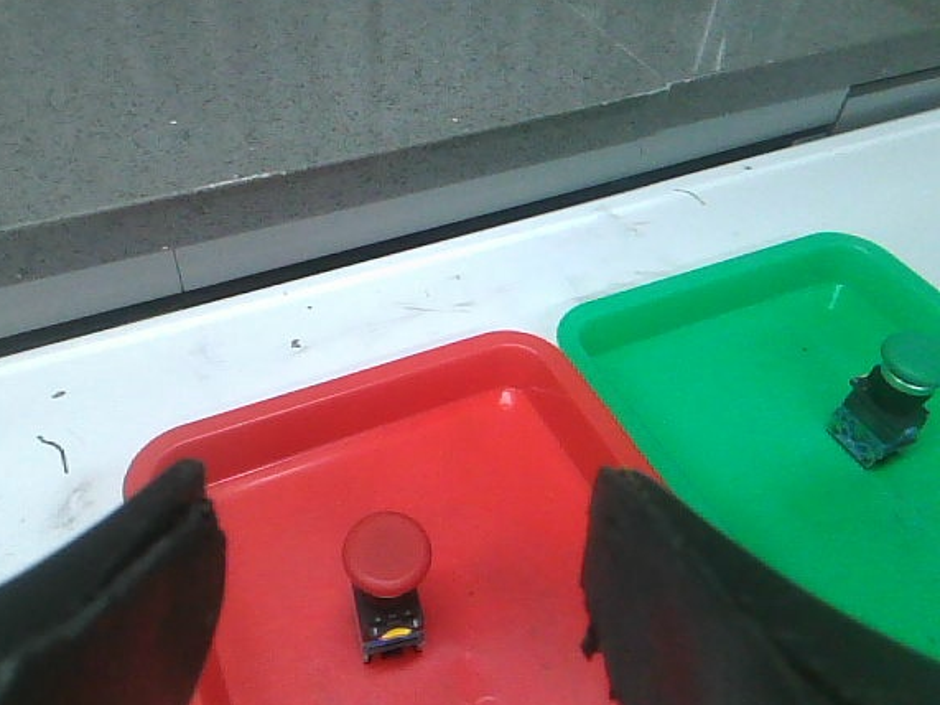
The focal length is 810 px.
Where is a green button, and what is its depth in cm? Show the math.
Position in the image: (909, 351)
Edges: (910, 331), (910, 392)
Size in the image = 392 - 331 = 61 px
Actual size ≈ 3.5 cm
Depth = focal length · actual size / size in the image = 810 · 3.5 / 61 = 46.5 cm
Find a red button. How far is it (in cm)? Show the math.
Position in the image: (386, 546)
Edges: (343, 554), (430, 554)
Size in the image = 430 - 343 = 87 px
Actual size ≈ 3.7 cm
Depth = focal length · actual size / size in the image = 810 · 3.7 / 87 = 34.4 cm
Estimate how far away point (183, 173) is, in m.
0.504
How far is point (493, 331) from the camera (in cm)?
50.5
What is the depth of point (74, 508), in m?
0.445
